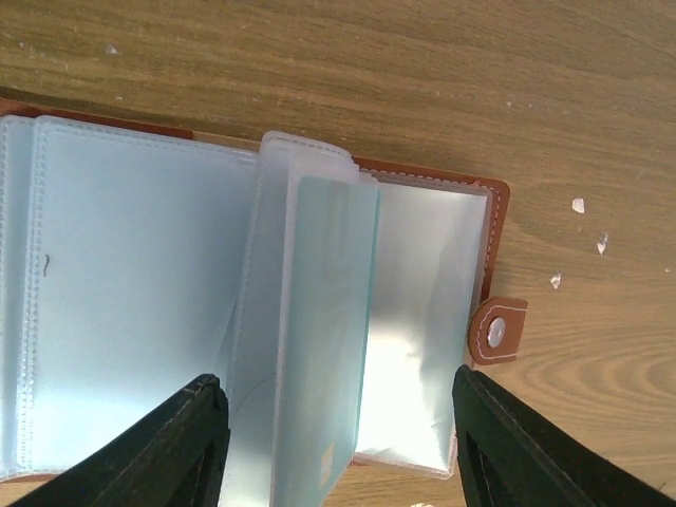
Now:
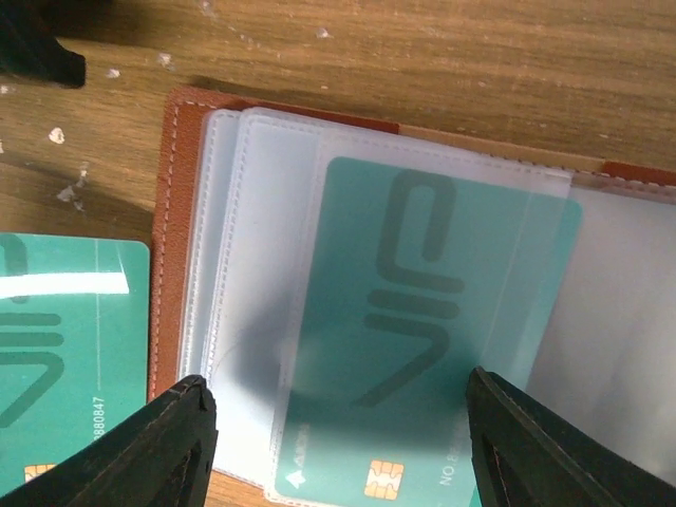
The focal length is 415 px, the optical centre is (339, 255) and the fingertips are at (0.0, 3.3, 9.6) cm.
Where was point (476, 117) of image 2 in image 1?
[254, 125]
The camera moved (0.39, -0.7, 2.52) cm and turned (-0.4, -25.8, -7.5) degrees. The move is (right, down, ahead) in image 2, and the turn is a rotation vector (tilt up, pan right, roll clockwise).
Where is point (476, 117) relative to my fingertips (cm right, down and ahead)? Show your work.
Same point in image 1: (254, 125)
Lens distortion: small, but the shift is too small to rely on once the turn is undone
Estimated depth ≈ 9.6 cm
Right of the camera = (x - centre x) * depth / focal length = (476 - 339) * 9.6 / 415 = 3.2 cm
Down from the camera = (y - centre y) * depth / focal length = (117 - 255) * 9.6 / 415 = -3.2 cm
From the fingertips = (right, down, depth) - fingertips = (3.2, -3.2, 9.6) - (0.0, 3.3, 9.6) = (3.2, -6.5, 0.0) cm
Between the fingers? no
